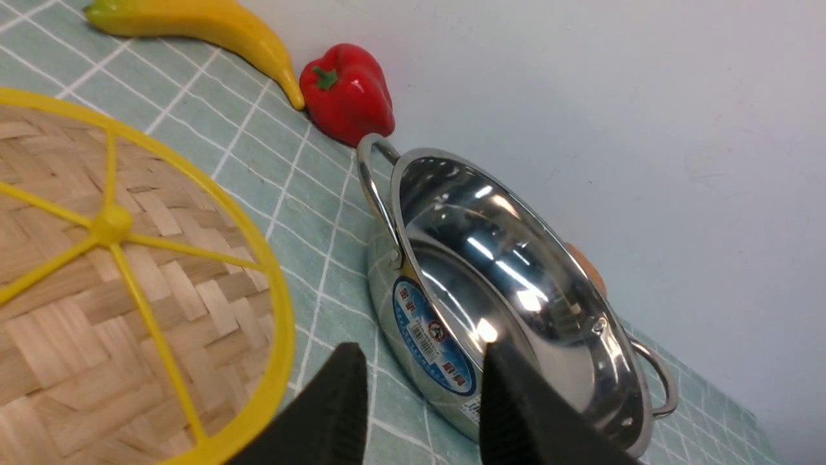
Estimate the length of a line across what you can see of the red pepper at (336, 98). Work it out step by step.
Actual span ~ 7.3 cm
Edges: (307, 108), (385, 82)
Span in pixels = sqrt((385 - 307)**2 + (108 - 82)**2) = 82 px
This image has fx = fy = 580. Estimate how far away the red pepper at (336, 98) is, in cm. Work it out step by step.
Depth = focal length * actual span / span in pixels = 580 * 7.3 / 82 = 51.6 cm
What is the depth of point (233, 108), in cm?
45.2
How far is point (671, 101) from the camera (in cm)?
56.9
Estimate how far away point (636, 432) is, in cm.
42.1
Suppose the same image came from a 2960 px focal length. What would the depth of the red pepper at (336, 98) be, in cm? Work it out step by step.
Depth = focal length * actual span / span in pixels = 2960 * 7.3 / 82 = 263.5 cm
